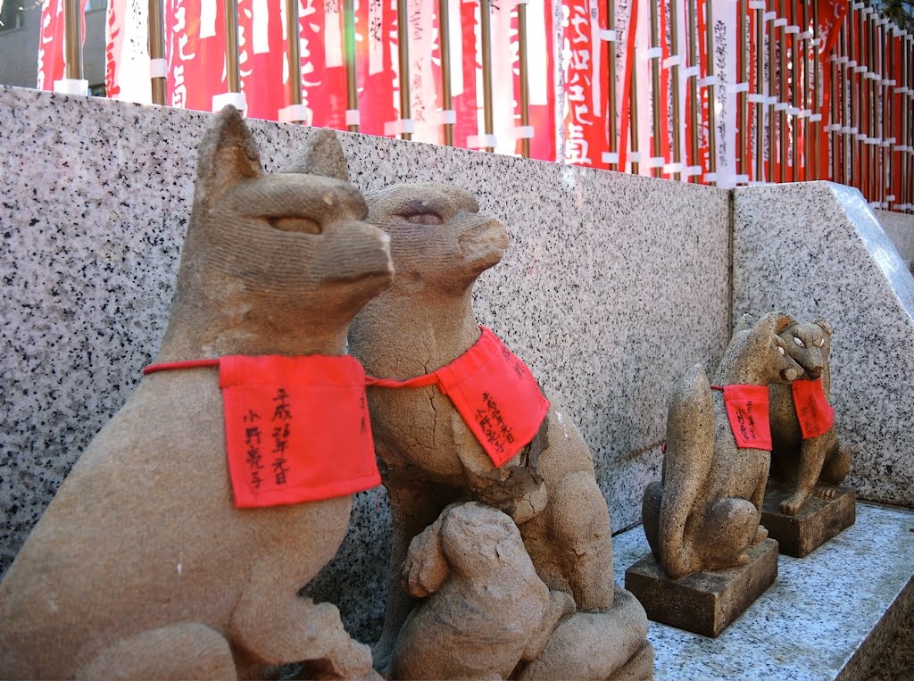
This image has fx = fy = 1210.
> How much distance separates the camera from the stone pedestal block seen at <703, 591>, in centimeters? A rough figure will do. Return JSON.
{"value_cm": 144}
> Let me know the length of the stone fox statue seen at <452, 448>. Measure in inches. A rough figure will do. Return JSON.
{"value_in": 19}
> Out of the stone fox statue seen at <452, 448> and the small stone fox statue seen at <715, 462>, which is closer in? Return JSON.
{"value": "stone fox statue"}
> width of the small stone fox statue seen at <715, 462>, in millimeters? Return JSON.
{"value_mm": 126}
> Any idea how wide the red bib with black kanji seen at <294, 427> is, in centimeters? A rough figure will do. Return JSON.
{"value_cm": 14}
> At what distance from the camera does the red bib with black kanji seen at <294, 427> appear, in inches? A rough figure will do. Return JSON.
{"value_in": 38}
